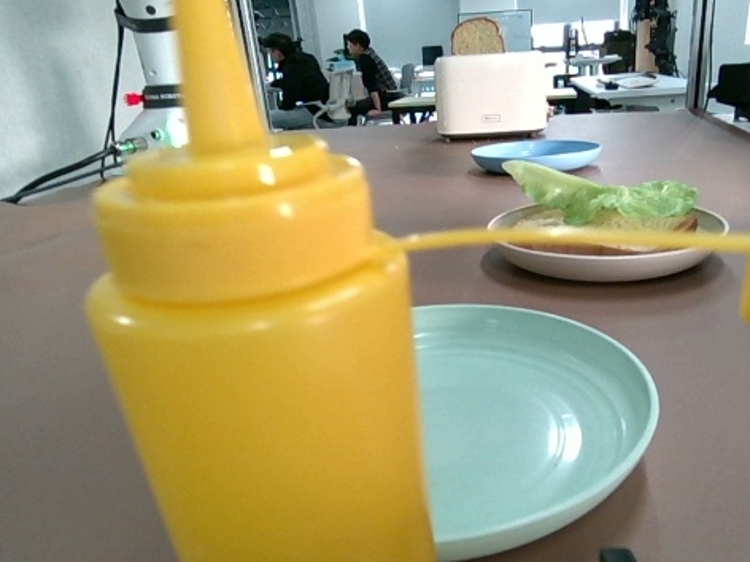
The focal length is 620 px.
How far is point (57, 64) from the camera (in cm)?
118.5
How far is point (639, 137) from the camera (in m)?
1.173
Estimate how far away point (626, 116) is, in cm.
150.2
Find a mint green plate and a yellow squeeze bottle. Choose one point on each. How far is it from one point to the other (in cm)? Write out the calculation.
Mint green plate: at (541, 408), depth ~ 29.5 cm
Yellow squeeze bottle: at (250, 308), depth ~ 8.1 cm
Offset in the image plane ~ 7.5 cm
Depth offset = 29.5 - 8.1 = 21.4 cm
Straight-line distance = sqrt(offset in the image plane**2 + depth offset**2) = sqrt(7.5**2 + 21.4**2) = 22.7 cm
